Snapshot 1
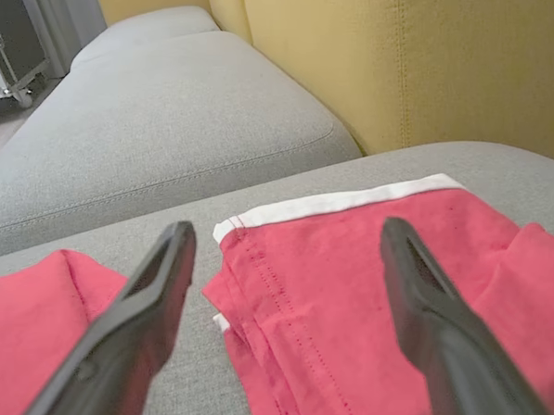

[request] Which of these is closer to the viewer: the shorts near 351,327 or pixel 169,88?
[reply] shorts near 351,327
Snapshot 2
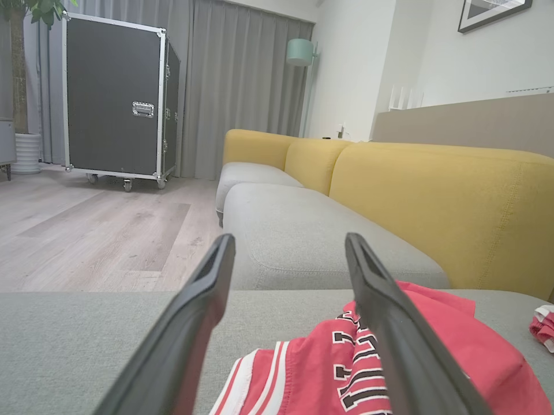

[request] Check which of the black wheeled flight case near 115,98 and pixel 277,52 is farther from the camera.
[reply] pixel 277,52
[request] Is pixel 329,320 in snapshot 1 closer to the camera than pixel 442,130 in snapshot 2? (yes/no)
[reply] yes
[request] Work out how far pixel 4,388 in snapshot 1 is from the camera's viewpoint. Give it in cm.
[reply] 21.2
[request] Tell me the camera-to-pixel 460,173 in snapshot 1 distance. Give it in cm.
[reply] 39.3
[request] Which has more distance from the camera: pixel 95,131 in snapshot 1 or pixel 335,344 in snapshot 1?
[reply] pixel 95,131 in snapshot 1
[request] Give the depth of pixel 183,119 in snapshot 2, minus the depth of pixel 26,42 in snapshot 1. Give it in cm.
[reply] 65.2
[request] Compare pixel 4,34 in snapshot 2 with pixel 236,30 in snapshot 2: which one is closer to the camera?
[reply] pixel 4,34 in snapshot 2
